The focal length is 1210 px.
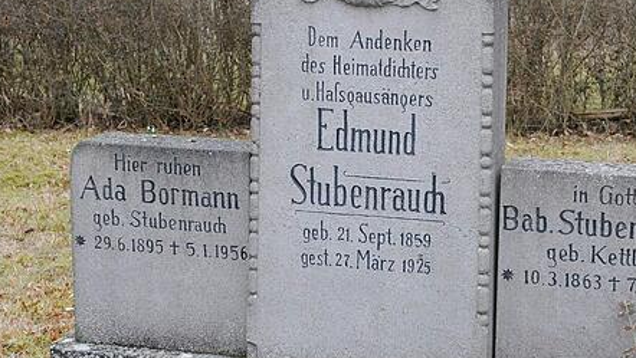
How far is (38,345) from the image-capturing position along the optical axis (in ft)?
19.9

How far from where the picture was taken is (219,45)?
11652 mm

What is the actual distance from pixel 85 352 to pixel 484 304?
1.64 metres

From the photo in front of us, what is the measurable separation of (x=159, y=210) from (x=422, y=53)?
1278 mm

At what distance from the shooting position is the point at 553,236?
4362mm

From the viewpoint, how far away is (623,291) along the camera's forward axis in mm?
4311

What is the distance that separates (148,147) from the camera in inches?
189

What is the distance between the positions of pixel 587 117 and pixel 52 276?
6.33 meters

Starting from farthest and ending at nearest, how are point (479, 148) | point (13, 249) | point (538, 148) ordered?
point (538, 148), point (13, 249), point (479, 148)

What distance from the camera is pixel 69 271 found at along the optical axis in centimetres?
727

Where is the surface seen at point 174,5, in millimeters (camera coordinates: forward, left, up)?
(11680, 1369, 1668)

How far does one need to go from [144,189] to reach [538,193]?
61.4 inches

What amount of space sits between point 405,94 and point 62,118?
337 inches

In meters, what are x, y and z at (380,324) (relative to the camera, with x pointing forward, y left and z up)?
(4.50, -0.23, -0.54)

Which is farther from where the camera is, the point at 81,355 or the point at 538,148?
the point at 538,148

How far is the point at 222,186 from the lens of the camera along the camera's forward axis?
15.5ft

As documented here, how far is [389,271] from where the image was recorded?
175 inches

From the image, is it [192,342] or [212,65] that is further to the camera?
[212,65]

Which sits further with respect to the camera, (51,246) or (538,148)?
(538,148)

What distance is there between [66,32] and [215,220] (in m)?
7.67

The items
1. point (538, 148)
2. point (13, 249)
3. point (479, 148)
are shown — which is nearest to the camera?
point (479, 148)

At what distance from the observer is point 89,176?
4899mm

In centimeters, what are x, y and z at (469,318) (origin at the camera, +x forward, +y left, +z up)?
(439, -55, -51)
